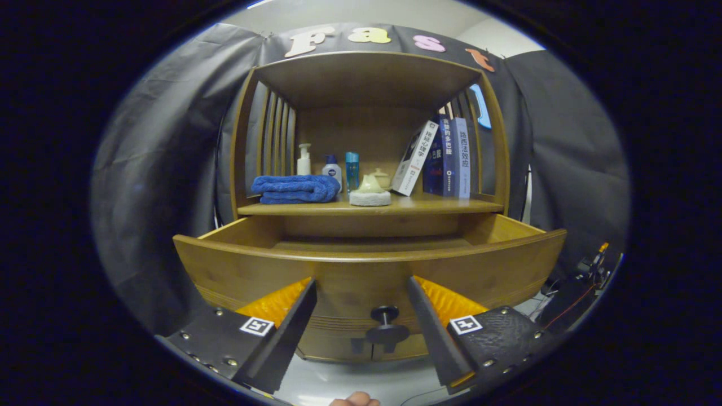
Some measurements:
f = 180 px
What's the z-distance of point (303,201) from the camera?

About 0.358 m

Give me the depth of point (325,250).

About 0.404 m

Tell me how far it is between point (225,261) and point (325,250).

About 0.262 m

